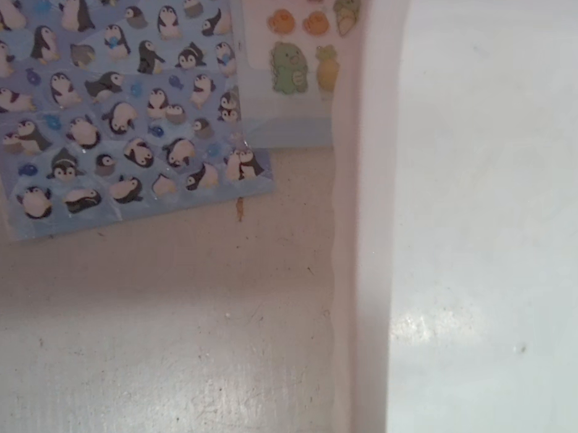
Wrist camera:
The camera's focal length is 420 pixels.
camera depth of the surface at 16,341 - 171 mm
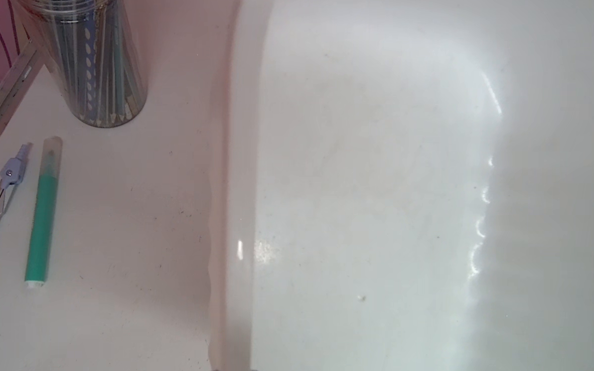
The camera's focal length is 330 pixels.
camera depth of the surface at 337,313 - 154 mm
